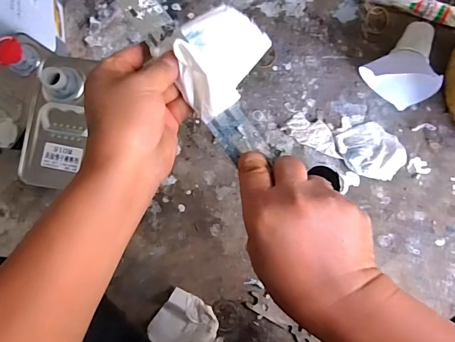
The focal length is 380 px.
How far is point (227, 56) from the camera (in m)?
0.319
